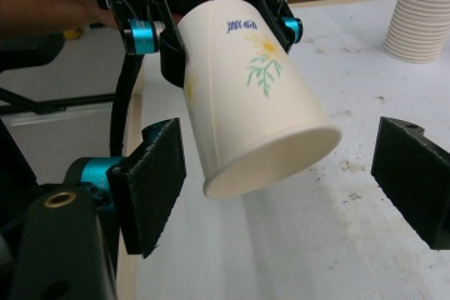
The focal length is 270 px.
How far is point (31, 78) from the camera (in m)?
1.541
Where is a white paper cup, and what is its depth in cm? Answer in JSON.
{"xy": [265, 133], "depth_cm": 9.7}
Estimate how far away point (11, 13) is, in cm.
23.0
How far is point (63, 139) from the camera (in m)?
1.201
